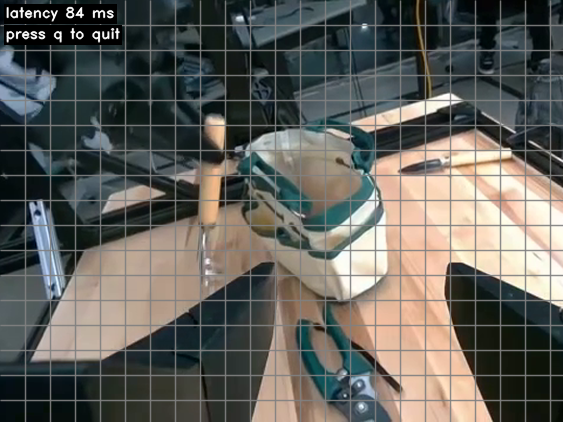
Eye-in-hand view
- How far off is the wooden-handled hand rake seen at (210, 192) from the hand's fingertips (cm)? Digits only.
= 24.3
